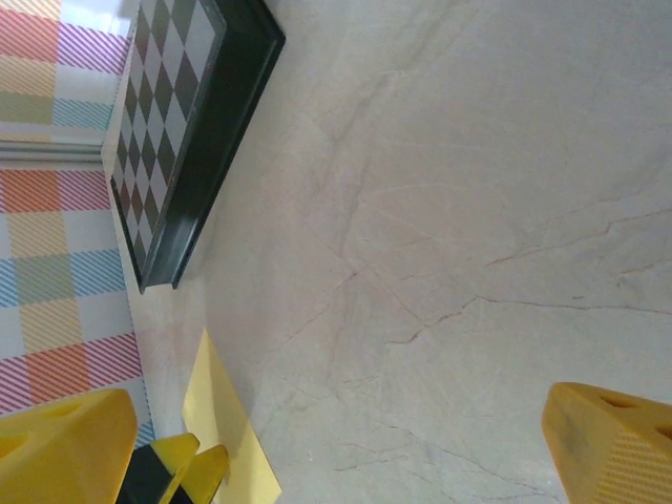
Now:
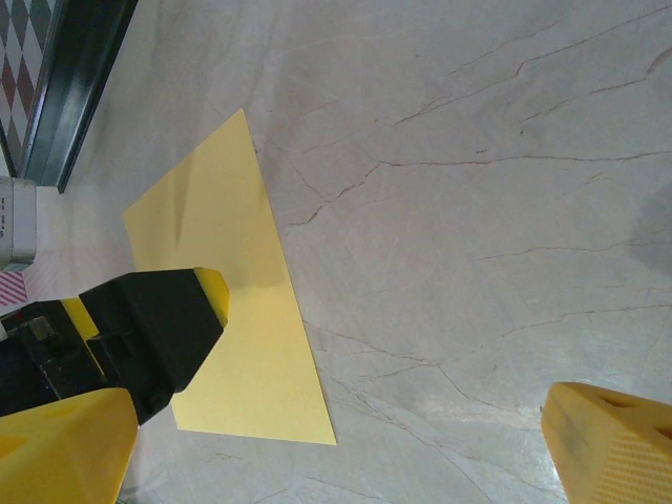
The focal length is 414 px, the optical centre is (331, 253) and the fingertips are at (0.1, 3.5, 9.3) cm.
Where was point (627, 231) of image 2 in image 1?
out of view
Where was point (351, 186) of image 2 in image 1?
[449, 314]
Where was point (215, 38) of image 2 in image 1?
[312, 174]
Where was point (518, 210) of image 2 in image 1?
[624, 356]
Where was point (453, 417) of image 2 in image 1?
out of view
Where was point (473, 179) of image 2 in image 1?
[572, 322]
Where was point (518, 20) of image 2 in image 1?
[601, 185]
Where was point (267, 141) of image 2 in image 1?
[364, 265]
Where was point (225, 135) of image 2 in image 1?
[322, 255]
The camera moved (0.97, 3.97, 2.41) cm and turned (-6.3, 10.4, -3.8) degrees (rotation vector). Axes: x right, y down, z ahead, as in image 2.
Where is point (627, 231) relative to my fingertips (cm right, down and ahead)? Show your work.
In image 1: out of view, so can't triangulate
Depth ≈ 12.0 cm
Right of the camera = (x - centre x) * depth / focal length = (627 - 331) * 12.0 / 414 = 8.6 cm
Down from the camera = (y - centre y) * depth / focal length = (231 - 253) * 12.0 / 414 = -0.6 cm
Offset = (right, down, depth) - fingertips = (8.6, -0.6, 12.0) - (0.1, 3.5, 9.3) = (8.5, -4.1, 2.7) cm
Between the fingers? no
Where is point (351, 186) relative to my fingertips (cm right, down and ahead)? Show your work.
In image 1: (449, 314)
Lens distortion: small
Without the rotation = (449, 314) rotated by (6.3, -10.4, 3.8) degrees = (368, 272)
Shift in y = 272 - 186 = 86 px
Pixels from centre = 272 - 253 = 19 px
Depth = (focal length * move down - pixels from centre * move ahead) / shift = (414 * 3.97 - 19 * 2.41) / 86 = (1643.58 - 45.79) / 86 = 1597.79 / 86 = 18.6 cm
Right of the camera = (x - centre x) * depth / focal length = (351 - 331) * 18.6 / 414 = 0.9 cm
Down from the camera = (y - centre y) * depth / focal length = (186 - 253) * 18.6 / 414 = -3.0 cm
Offset = (right, down, depth) - fingertips = (0.9, -3.0, 18.6) - (0.1, 3.5, 9.3) = (0.8, -6.5, 9.3) cm
Between the fingers? no
